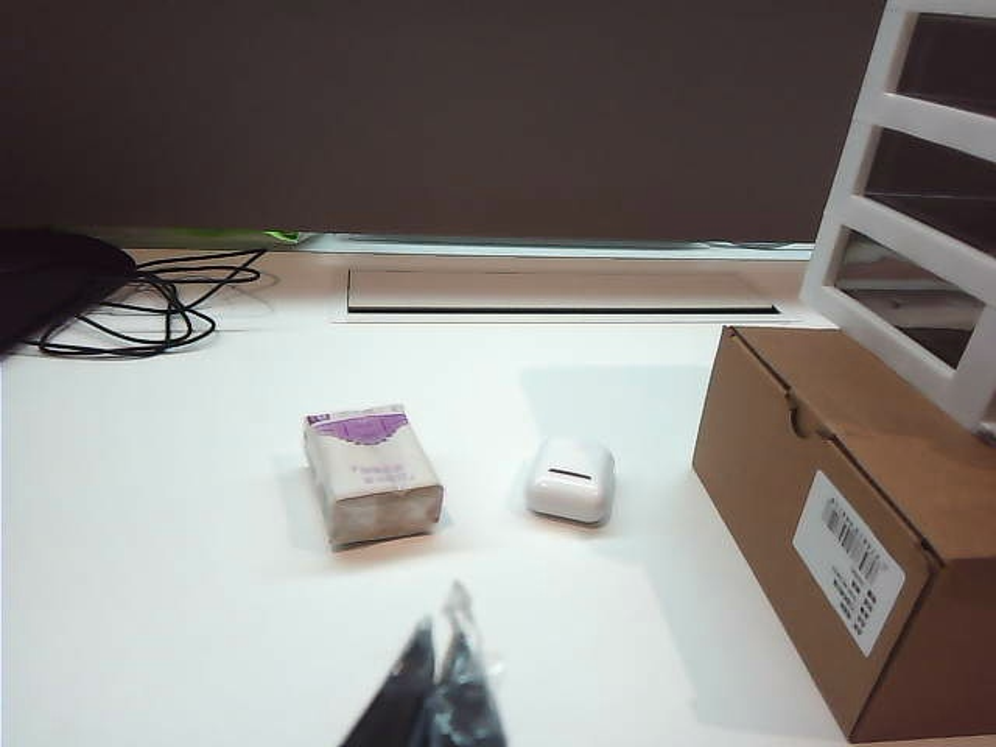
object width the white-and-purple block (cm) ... 5.5
